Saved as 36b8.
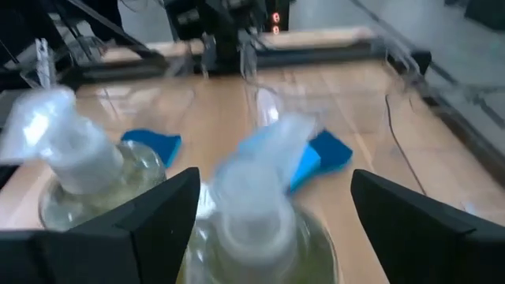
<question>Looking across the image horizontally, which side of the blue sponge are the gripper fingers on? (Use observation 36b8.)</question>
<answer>Right.</answer>
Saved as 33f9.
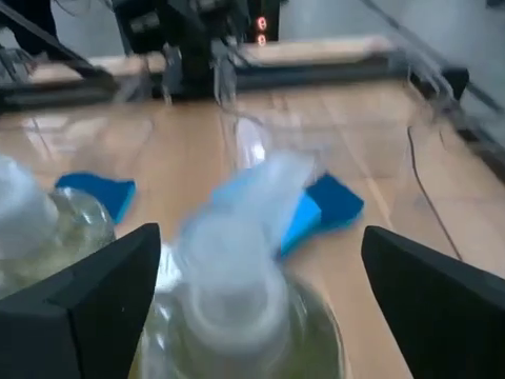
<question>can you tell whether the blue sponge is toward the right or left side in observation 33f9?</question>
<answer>Left.</answer>
